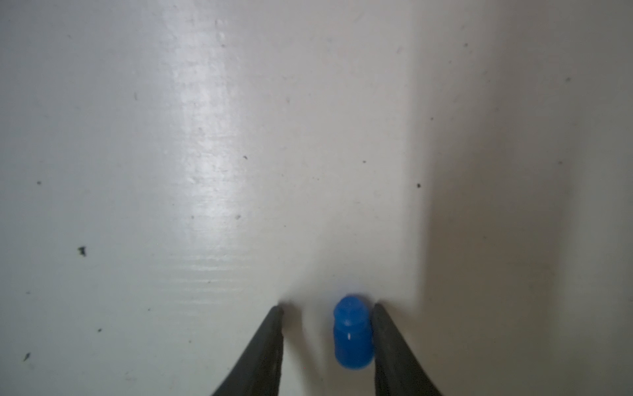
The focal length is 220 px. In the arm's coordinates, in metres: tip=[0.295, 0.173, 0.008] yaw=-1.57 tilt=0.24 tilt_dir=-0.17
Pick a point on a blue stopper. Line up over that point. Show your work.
Blue stopper: at (352, 325)
Where the gripper would land: (322, 309)
Error right in the picture ≈ 0.012 m
Error up in the picture ≈ 0.004 m
Picture right, in the arm's axes = (cos(yaw), sin(yaw)) = (cos(-1.57), sin(-1.57)) = (0.001, -1.000)
Picture up, in the arm's axes = (-sin(yaw), cos(yaw)) = (1.000, 0.001)
Move = error right · picture right + error up · picture up = 0.012 · (0.001, -1.000) + 0.004 · (1.000, 0.001) = (0.004, -0.012) m
New position = tip + move = (0.295, 0.173) + (0.004, -0.012) = (0.299, 0.161) m
Length of the move = √(0.004² + (-0.012)²) = 0.013 m
Lined up to begin with (within 0.02 m)? 0.013 < 0.02, so yes
